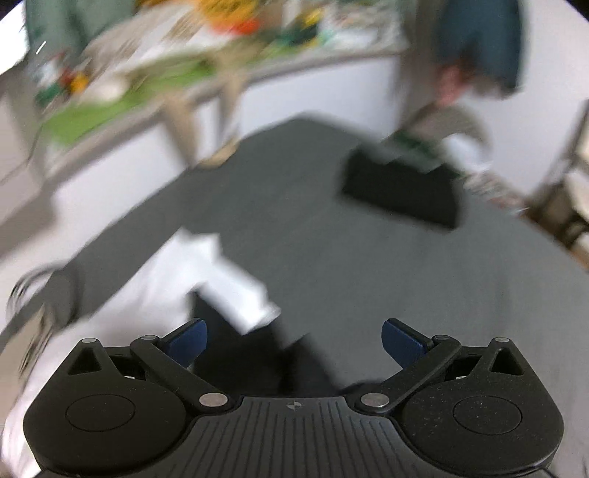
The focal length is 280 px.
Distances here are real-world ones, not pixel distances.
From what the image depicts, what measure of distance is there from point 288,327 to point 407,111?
1.487m

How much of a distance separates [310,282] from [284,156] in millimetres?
291

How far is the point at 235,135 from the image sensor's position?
504 millimetres

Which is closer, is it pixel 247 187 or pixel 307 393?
pixel 307 393

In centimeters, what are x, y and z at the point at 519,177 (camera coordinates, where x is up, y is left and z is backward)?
(44.2, -129.2, -113.7)

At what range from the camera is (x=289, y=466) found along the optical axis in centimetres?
4.1

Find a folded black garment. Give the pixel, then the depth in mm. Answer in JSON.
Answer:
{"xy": [401, 191], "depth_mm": 415}

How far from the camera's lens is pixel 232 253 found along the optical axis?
0.353 metres

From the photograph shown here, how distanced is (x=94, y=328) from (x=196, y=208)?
0.775 feet

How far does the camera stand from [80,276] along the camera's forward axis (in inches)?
12.14

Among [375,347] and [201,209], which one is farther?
[201,209]

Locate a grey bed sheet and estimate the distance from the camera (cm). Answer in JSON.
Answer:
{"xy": [368, 276], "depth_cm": 34.5}

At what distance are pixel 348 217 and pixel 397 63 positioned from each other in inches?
42.55

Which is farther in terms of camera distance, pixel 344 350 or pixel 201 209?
pixel 201 209

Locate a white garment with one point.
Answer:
(206, 272)

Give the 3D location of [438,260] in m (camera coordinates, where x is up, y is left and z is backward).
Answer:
(-0.010, -0.214, -0.369)

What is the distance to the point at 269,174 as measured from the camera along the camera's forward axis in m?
0.473

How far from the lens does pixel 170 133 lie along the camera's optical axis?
0.384 meters

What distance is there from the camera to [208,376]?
0.243m

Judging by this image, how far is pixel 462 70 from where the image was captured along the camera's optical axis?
2.444 ft
